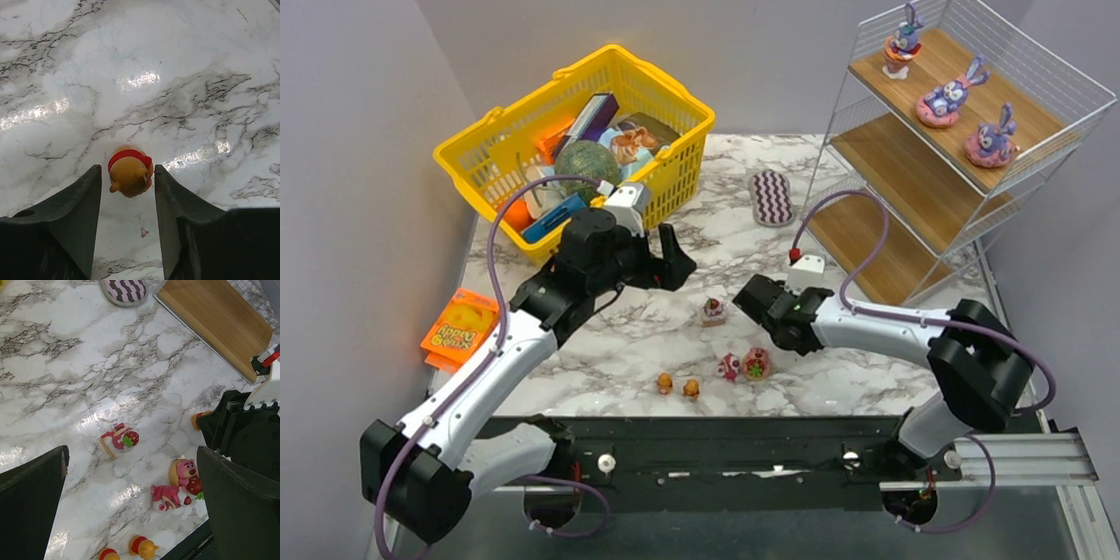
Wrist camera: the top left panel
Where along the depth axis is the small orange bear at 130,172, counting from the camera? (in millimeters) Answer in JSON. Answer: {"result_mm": 131}
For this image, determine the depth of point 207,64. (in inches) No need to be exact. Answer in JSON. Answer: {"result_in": 7}
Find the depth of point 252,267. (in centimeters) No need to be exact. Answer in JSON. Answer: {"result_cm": 3}
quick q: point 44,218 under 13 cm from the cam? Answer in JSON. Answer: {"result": true}
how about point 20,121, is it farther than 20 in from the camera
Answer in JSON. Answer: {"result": false}
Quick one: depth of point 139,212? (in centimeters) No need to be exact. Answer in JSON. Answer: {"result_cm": 19}
